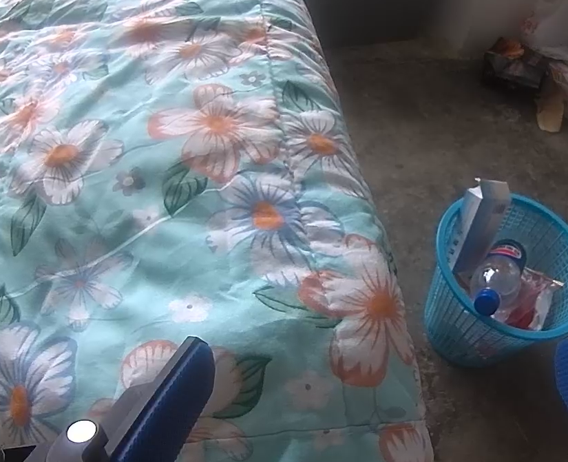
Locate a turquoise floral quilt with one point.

(114, 186)

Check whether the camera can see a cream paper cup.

no

